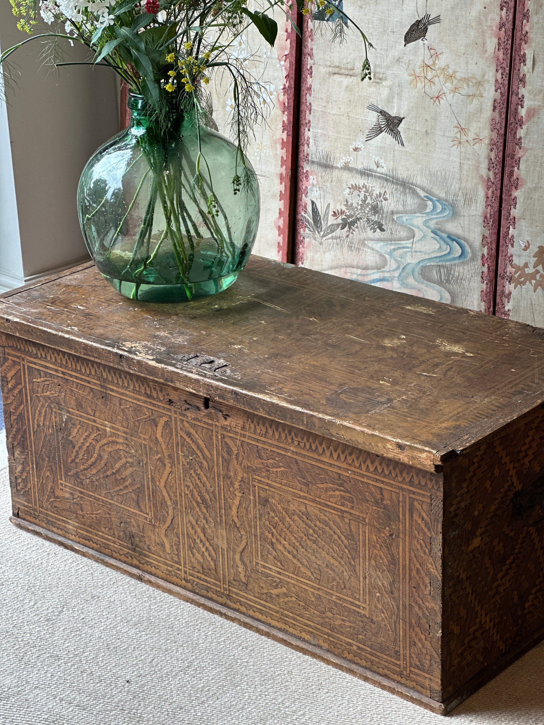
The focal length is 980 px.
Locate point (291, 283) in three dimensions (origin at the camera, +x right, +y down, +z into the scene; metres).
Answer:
(0.04, -0.16, 2.00)

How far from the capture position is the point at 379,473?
1.47 m

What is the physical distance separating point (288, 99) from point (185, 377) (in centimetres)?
144

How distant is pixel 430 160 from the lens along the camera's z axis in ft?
8.59

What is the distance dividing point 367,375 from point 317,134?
1.37m

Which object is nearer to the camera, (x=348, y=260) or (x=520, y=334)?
(x=520, y=334)

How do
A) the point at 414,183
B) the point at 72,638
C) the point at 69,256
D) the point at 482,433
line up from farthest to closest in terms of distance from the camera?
the point at 69,256 → the point at 414,183 → the point at 72,638 → the point at 482,433

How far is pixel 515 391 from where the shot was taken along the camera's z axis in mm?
1546

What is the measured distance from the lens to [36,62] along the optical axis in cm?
296

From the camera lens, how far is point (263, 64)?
283cm

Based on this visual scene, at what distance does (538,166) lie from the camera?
244cm

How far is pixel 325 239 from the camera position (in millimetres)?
2893

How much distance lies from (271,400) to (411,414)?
0.71 feet

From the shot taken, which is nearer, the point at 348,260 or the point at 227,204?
the point at 227,204

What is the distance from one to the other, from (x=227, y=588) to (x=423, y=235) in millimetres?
1310

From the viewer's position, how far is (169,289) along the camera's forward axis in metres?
1.88

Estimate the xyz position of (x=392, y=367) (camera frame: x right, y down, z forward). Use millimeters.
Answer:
(201, 8, 1641)

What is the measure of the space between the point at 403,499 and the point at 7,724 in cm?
71

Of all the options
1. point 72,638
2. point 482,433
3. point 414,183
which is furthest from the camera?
point 414,183

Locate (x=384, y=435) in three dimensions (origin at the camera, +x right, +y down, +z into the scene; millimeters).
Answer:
(162, 106, 1414)

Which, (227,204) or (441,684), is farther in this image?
(227,204)

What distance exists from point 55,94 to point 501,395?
6.70 ft

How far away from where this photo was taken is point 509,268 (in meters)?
2.58
